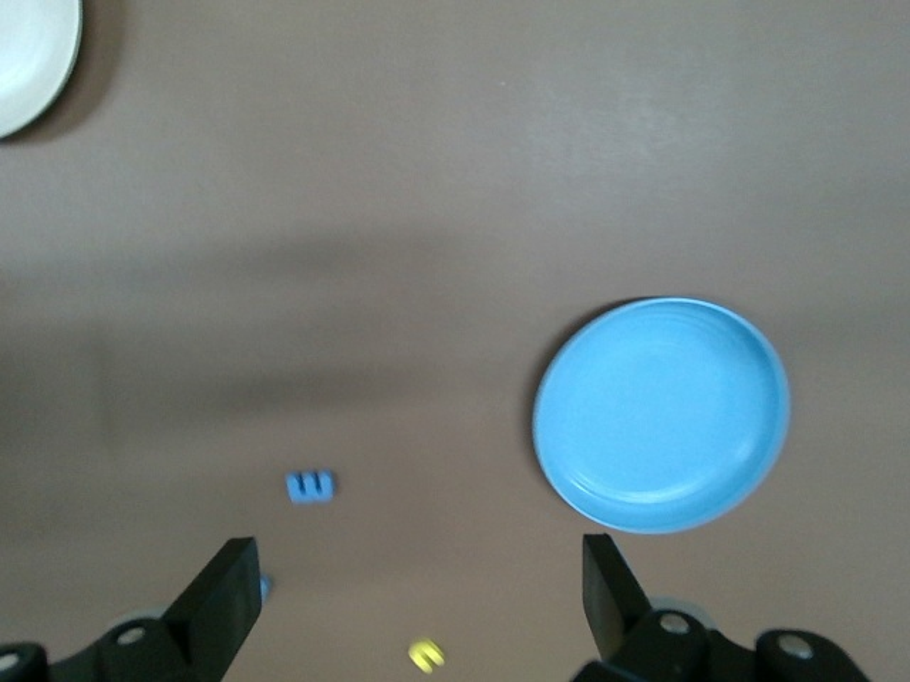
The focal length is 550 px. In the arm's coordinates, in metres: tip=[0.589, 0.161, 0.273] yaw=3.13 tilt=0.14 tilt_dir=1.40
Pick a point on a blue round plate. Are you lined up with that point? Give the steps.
Blue round plate: at (661, 408)
Spot straight below the gripper: (448, 331)
Gap right in the image ~ 0.174 m
Gap up in the image ~ -0.066 m
Image right, in the arm's axes = (cos(yaw), sin(yaw)) = (cos(3.13), sin(3.13)) = (-1.000, 0.012)
Image up, in the arm's axes = (-sin(yaw), cos(yaw)) = (-0.012, -1.000)
Move = gap right * image right + gap up * image up = 0.174 * (-1.000, 0.012) + (-0.066) * (-0.012, -1.000) = (-0.173, 0.068) m
Target = tip + move = (0.589, 0.161) + (-0.173, 0.068) = (0.416, 0.229) m
Length of the move = sqrt((-0.173)**2 + 0.068**2) = 0.186 m
Lined up (within 0.02 m)? 0.186 >= 0.02, so no
